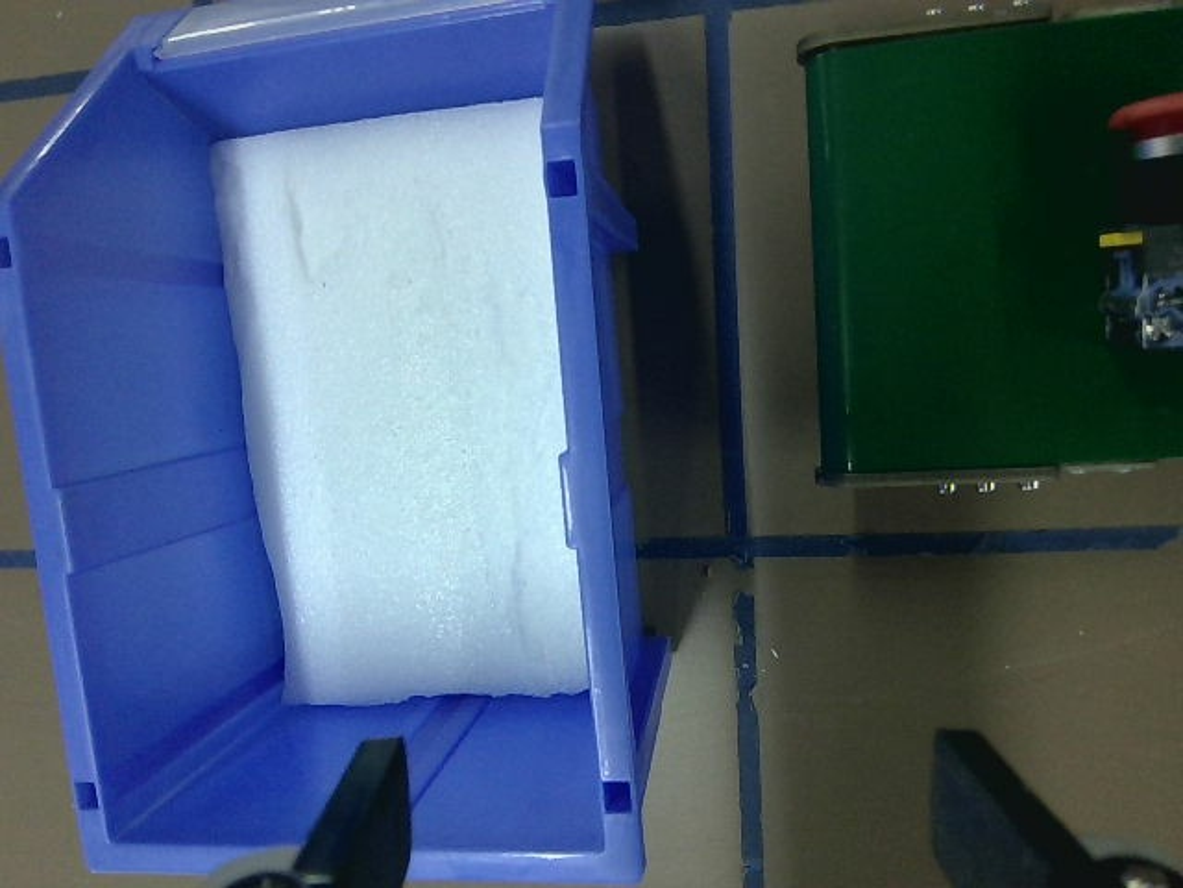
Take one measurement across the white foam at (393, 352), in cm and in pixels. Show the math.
Physical span ≈ 25.3 cm
Opposite edges: (375, 122), (422, 693)
Span in pixels = √((422 − 375)² + (693 − 122)²) = 573 px
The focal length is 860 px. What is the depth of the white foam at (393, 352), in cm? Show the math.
Depth = focal length × physical span / span in pixels = 860 × 25.3 / 573 = 38.0 cm
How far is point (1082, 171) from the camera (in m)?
0.288
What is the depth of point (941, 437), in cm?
30.6
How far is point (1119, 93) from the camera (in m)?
0.284
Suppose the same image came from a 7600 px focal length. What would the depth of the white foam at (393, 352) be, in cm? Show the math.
Depth = focal length × physical span / span in pixels = 7600 × 25.3 / 573 = 335.6 cm
